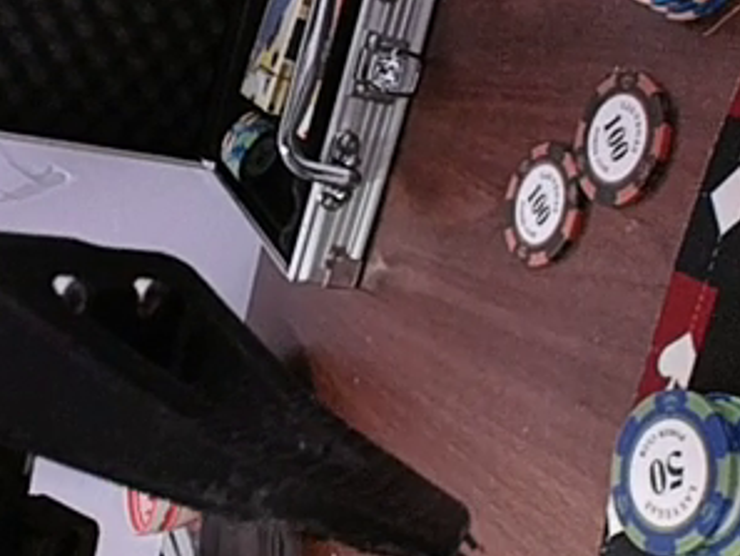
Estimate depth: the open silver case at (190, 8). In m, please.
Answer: approximately 0.520 m
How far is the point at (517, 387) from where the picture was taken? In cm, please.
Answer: approximately 27.4 cm
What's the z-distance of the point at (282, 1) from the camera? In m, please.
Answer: approximately 0.486 m
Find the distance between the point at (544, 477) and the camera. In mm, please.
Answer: approximately 252 mm
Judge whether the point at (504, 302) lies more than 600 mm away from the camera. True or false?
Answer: false
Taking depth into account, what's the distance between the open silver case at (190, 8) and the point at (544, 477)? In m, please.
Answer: approximately 0.394 m
